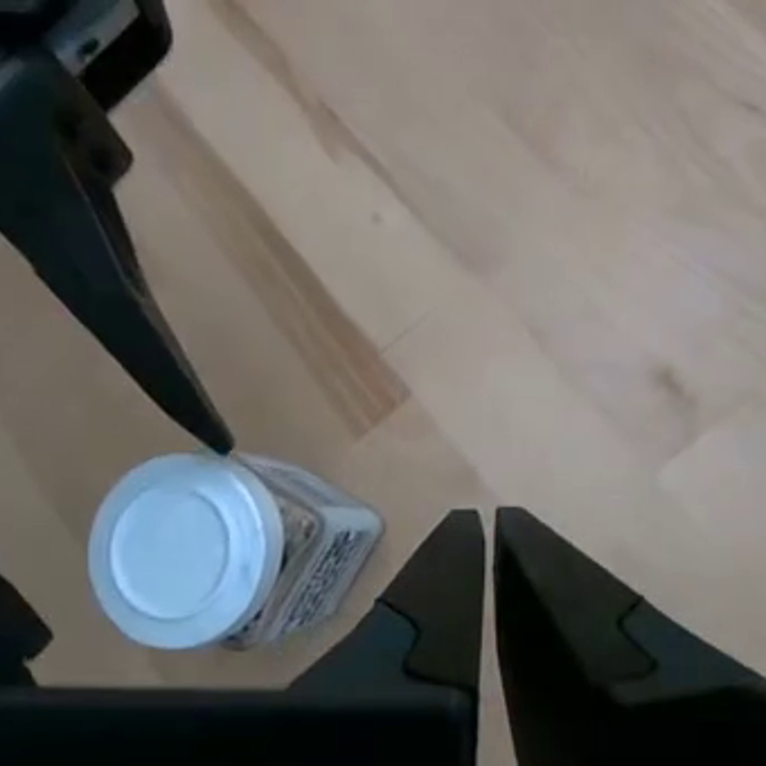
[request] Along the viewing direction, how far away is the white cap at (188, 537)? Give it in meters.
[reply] 0.17
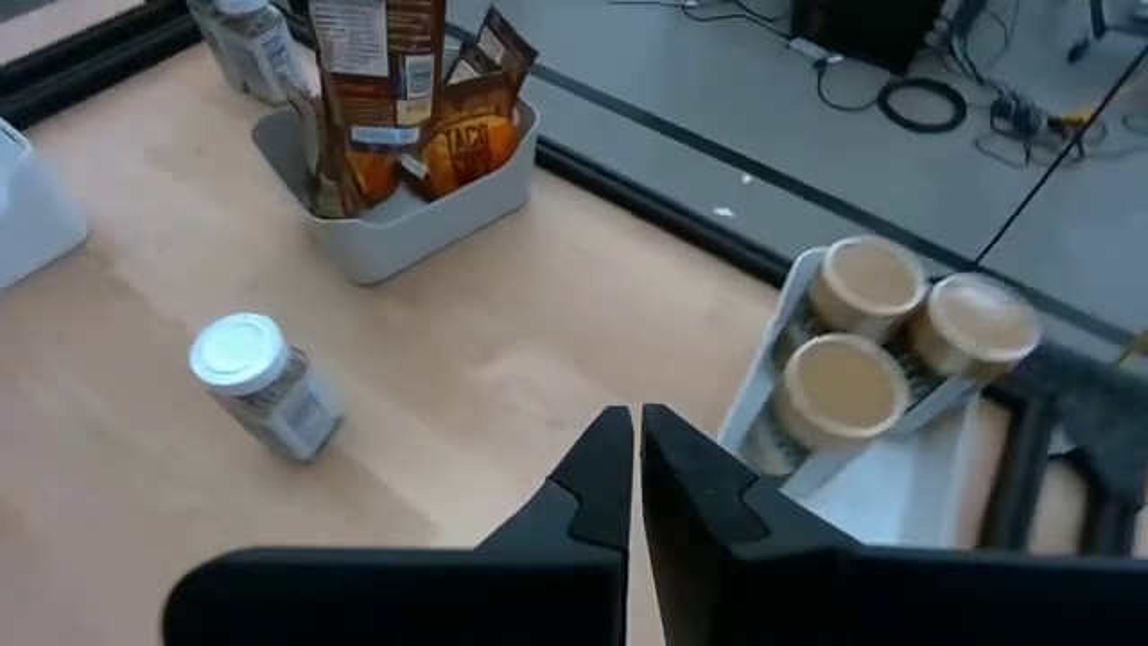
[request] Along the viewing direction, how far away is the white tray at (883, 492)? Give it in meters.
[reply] 0.37
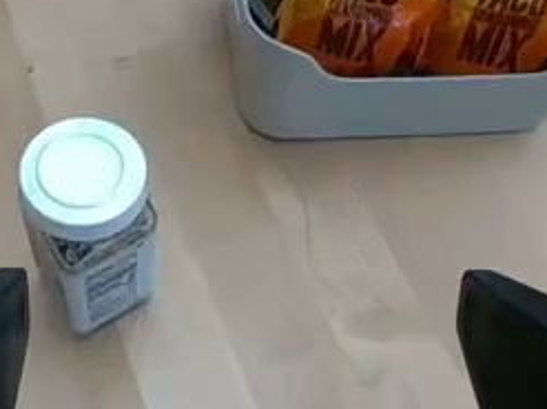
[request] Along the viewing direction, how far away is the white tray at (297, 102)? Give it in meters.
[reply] 0.35
